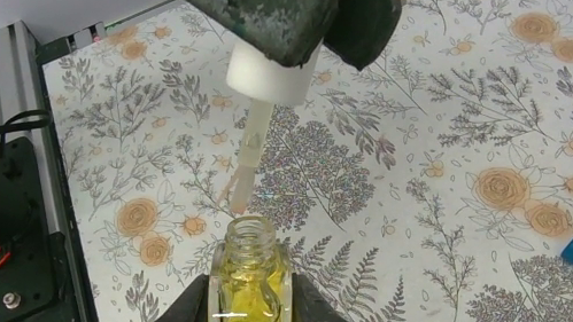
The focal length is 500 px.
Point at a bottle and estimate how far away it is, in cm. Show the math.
Pixel: (250, 296)
Endpoints: (208, 309), (291, 309)
Size in the image = 291 - 208 = 83 px
Actual size: about 1.9 cm
Depth = focal length * actual size / size in the image = 500 * 1.9 / 83 = 11.4 cm
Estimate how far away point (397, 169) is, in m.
0.413
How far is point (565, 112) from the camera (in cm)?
40.7
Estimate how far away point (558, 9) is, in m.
0.461
